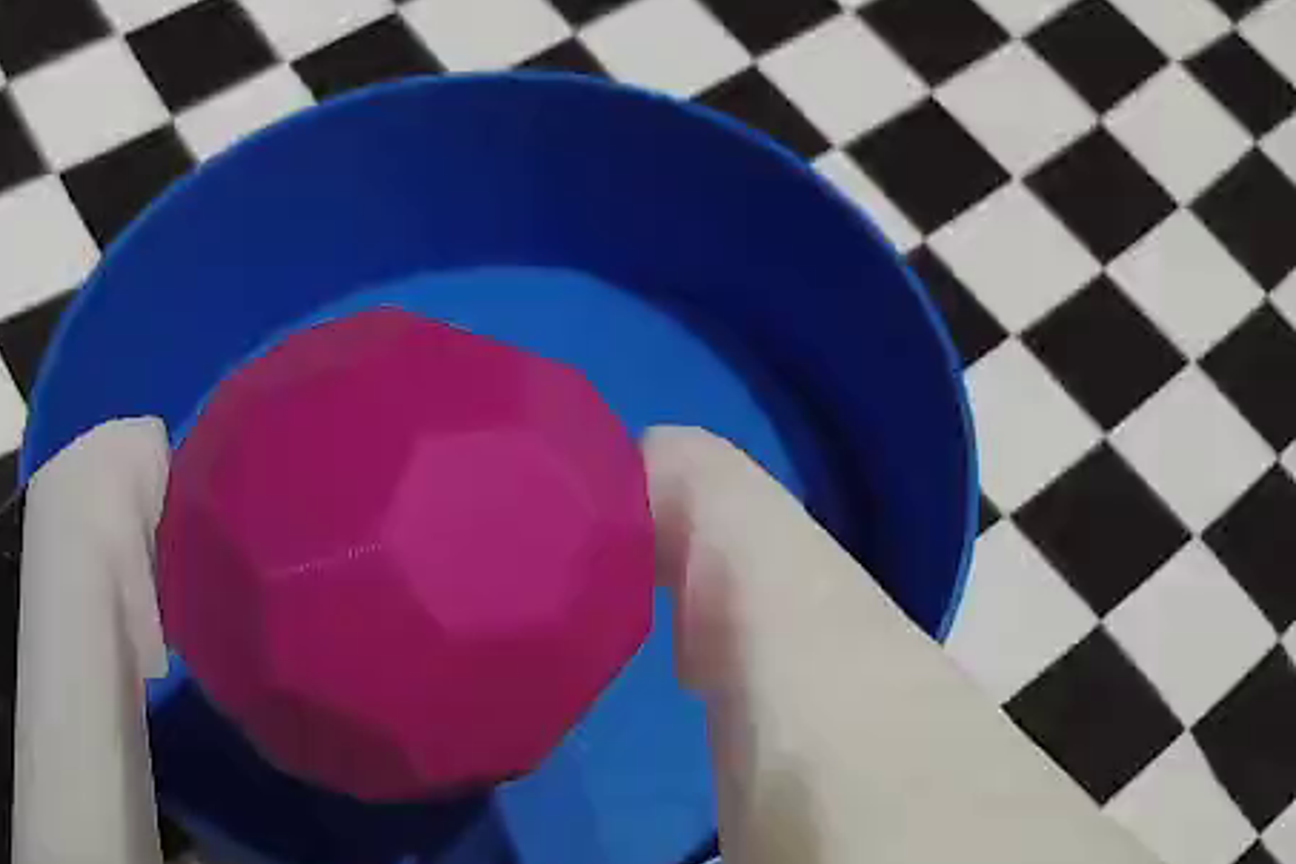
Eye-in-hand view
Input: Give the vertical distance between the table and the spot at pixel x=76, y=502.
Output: It's 8 centimeters up.
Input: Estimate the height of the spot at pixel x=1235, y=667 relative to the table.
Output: Its height is 0 centimeters.
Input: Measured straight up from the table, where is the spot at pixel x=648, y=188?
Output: It's 2 centimeters up.
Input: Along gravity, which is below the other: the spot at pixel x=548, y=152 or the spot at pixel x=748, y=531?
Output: The spot at pixel x=548, y=152 is lower.
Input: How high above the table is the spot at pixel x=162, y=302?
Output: Its height is 2 centimeters.
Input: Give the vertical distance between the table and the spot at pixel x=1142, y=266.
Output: It's 0 centimeters up.
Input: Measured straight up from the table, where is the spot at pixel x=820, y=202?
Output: Its height is 4 centimeters.
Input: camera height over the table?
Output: It's 18 centimeters up.
